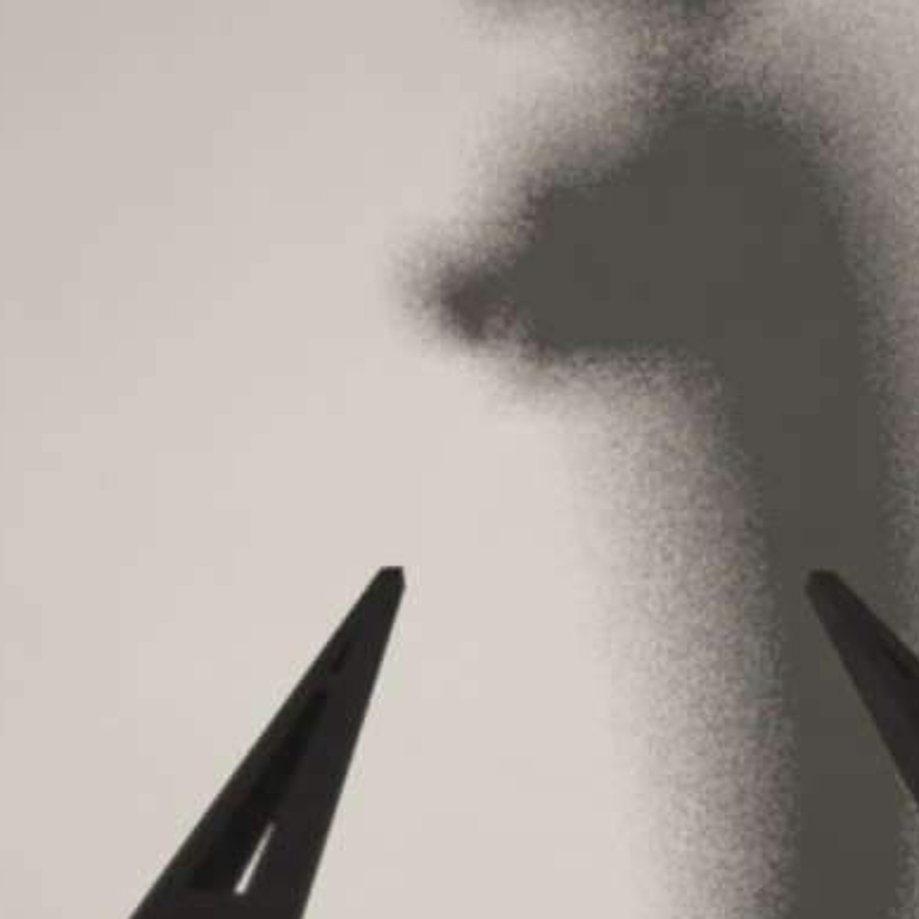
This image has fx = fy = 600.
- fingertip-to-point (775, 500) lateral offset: Right by 75 mm.
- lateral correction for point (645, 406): Right.
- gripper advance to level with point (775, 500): 103 mm.
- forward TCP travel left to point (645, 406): 108 mm.
